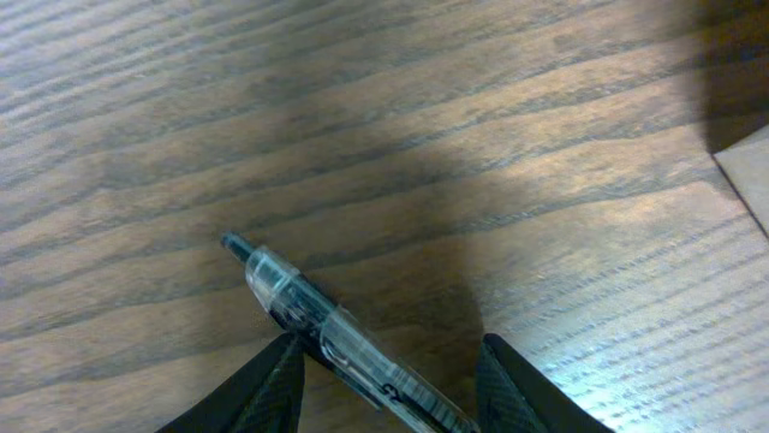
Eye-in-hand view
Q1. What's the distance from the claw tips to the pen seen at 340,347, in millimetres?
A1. roughly 12 mm

